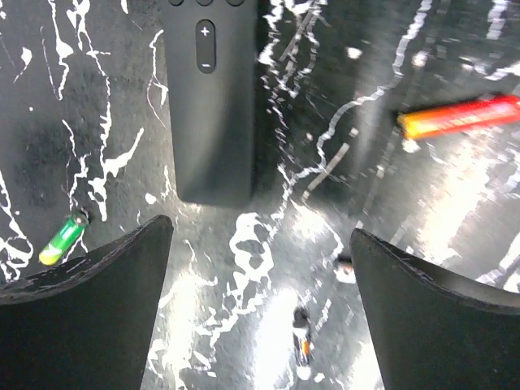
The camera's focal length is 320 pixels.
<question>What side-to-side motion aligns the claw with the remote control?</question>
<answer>0.8 inches to the left</answer>
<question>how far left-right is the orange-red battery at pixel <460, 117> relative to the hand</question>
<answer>3.2 inches to the right</answer>
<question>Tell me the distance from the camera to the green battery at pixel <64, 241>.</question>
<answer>about 7.4 inches</answer>
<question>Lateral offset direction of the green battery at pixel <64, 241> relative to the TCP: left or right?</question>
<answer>left</answer>
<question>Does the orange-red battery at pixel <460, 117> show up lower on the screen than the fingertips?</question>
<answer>no</answer>
